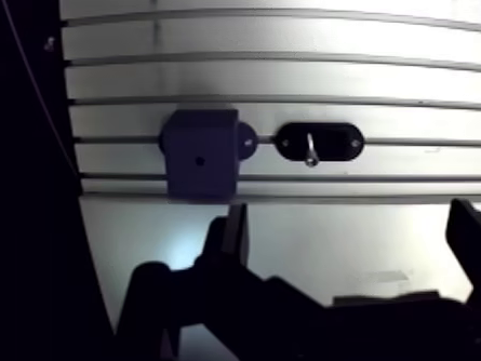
length the black holder please
Give it in inches.
4.3 inches
Can you tell how far the tabletop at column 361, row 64 is from the camera (inches)?
18.1 inches
Guess how far the bolt is from the lens. Give it in inches.
17.9 inches
Would you mind estimating how wide the black holder is (inches)?
1.7 inches
